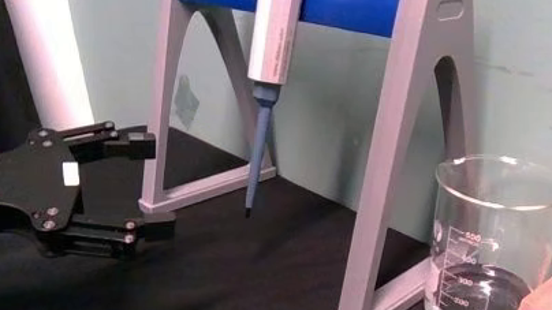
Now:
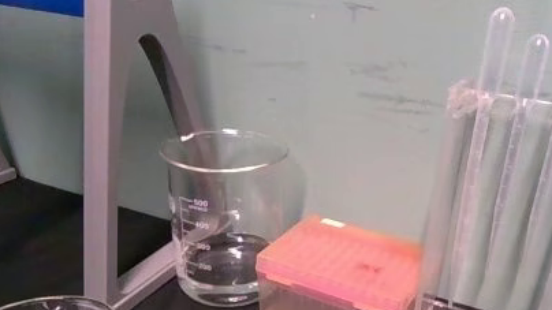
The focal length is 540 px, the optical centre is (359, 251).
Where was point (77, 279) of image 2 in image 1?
[327, 288]
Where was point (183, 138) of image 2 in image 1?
[456, 162]
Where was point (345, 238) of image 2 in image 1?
out of view
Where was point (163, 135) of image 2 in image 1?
[423, 153]
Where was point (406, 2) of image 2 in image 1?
out of view
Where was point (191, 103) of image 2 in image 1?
[469, 126]
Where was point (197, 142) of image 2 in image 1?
[466, 167]
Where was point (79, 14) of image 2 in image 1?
[386, 34]
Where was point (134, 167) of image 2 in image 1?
hidden
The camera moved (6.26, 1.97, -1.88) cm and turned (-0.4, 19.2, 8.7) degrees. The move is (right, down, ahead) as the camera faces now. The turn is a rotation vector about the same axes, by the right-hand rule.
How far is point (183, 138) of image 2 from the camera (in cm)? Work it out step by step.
Same point in image 1: (456, 162)
Lens distortion: small
With the camera's turn undone = (456, 162) rotated by (0.4, -19.2, -8.7) degrees = (259, 158)
Disparity in x = 259 - 183 = 76 px
Pixels from centre = 259 - 359 = -100 px
Depth = (focal length × move right - pixels from centre × move ahead) / disparity = (540 × 6.26 - (-100) × (-1.88)) / 76 = (3380.4 - 188) / 76 = 3192.4 / 76 = 42.0 cm
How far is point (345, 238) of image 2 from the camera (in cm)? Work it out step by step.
Same point in image 1: out of view, so can't triangulate
Depth by eye ≈ 42.5 cm
